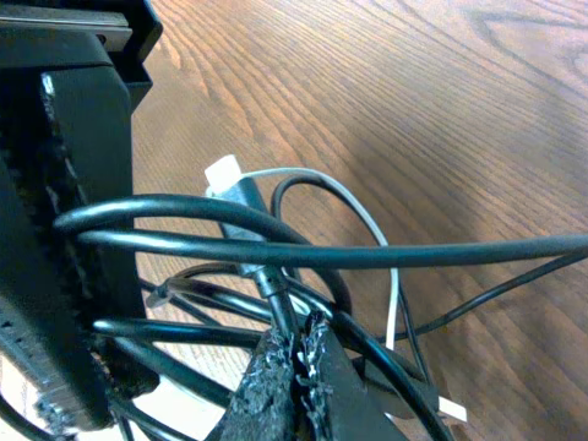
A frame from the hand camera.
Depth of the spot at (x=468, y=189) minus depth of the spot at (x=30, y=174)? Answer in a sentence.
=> It's 0.200 m farther away.
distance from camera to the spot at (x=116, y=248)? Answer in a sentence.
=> It's 0.082 m away.
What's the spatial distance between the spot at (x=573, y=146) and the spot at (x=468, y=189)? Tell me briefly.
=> About 0.082 m apart.
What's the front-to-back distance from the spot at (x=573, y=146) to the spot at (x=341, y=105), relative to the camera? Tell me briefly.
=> 0.075 m.
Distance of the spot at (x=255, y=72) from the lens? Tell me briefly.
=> Estimated at 0.415 m.
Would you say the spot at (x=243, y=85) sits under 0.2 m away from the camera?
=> no
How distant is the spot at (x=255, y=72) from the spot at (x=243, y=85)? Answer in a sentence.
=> That's roughly 0.020 m.
